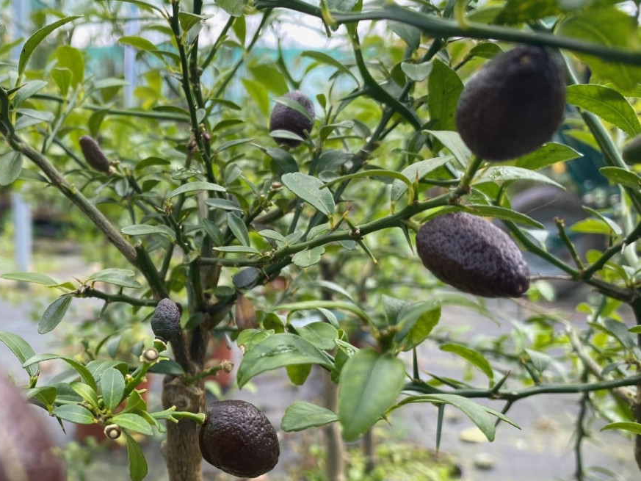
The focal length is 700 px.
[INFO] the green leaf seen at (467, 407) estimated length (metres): 0.04
